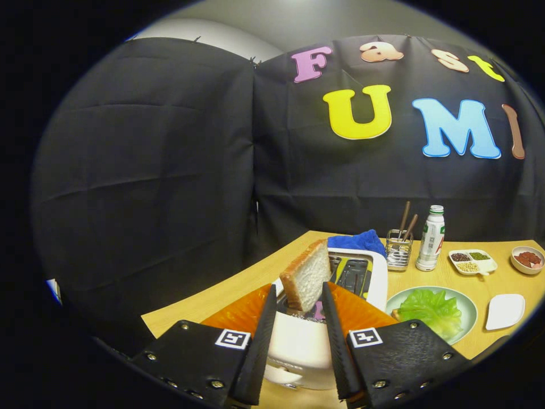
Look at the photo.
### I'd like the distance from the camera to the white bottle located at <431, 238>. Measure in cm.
33.6cm.

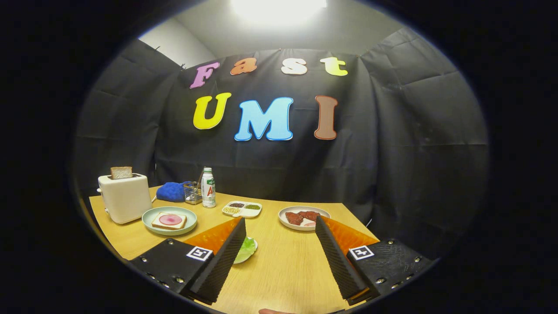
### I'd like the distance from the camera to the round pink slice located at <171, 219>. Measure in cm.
32.2cm.

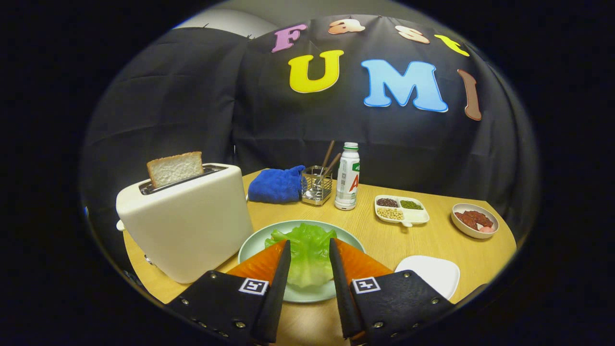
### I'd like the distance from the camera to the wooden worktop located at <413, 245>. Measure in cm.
25.7cm.

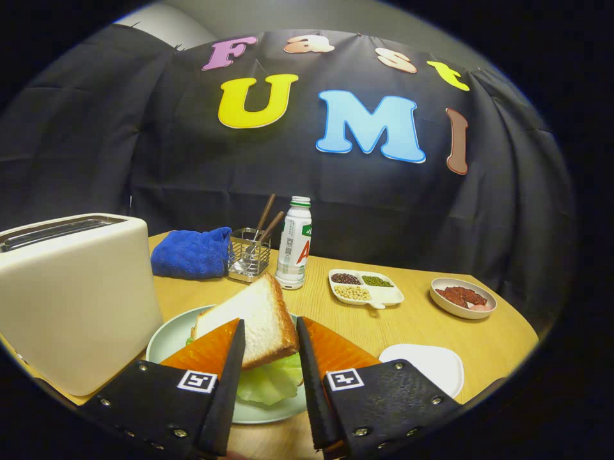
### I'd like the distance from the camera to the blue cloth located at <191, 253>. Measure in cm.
36.8cm.

